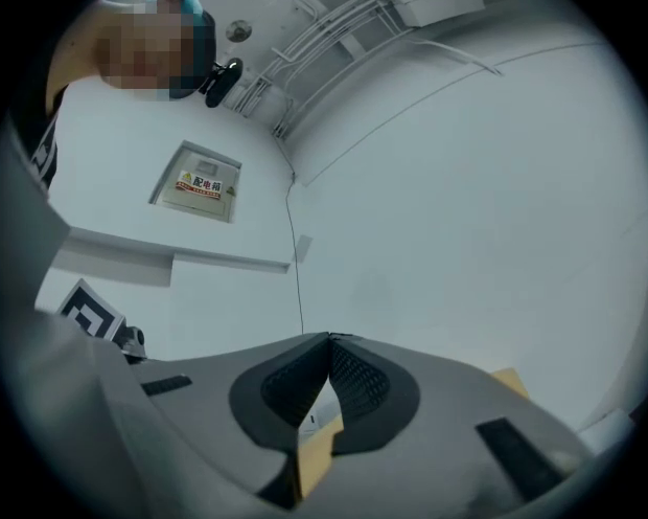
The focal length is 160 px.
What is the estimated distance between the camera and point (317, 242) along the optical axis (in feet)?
3.41

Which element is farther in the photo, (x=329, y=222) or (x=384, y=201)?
(x=329, y=222)

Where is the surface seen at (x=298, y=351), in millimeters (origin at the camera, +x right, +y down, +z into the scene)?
(-14, 51, 80)

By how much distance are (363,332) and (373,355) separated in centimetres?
74.7

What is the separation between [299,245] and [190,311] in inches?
28.36

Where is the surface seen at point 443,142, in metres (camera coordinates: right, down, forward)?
(0.583, -0.569, 0.544)

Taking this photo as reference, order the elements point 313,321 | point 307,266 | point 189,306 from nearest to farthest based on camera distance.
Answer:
point 189,306 → point 313,321 → point 307,266

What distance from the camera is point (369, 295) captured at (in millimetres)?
740

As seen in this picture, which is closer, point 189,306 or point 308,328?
point 189,306

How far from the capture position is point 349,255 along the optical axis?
0.85 metres

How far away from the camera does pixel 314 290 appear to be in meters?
1.00

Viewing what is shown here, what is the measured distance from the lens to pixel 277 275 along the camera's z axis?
1008mm

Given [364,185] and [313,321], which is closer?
[364,185]

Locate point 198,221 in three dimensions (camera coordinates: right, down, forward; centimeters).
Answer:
(-64.8, -19.2, 67.6)

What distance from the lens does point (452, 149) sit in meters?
0.52

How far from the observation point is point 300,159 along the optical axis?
1.33 metres

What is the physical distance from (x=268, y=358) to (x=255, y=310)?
2.836 ft

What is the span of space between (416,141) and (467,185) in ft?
1.23

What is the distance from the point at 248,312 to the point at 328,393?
0.68m

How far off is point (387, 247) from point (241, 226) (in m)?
0.81

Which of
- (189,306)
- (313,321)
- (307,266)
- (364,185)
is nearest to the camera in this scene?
(189,306)

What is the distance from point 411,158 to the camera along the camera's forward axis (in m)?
0.66

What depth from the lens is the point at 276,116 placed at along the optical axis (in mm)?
1287
